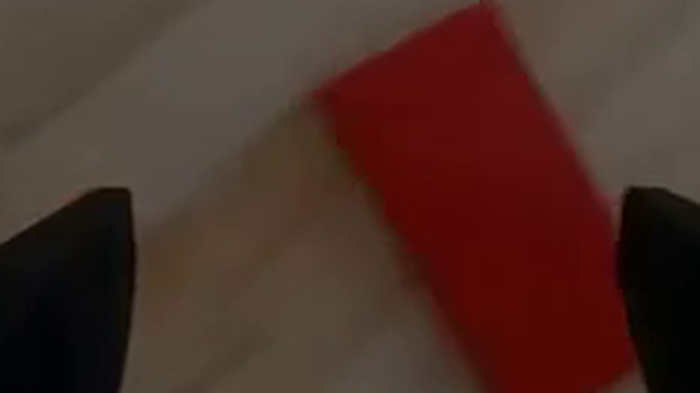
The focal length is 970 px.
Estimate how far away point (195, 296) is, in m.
0.15
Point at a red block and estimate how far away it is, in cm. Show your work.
Pixel: (445, 123)
Endpoints: (399, 44), (597, 388)
Size in pixels = sqrt((597 - 399)^2 + (388 - 44)^2) = 397 px
Physical size ≈ 6.4 cm
Depth = focal length * physical size / size in pixels = 970 * 6.4 / 397 = 15.6 cm
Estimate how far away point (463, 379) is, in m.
0.15
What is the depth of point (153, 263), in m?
0.15
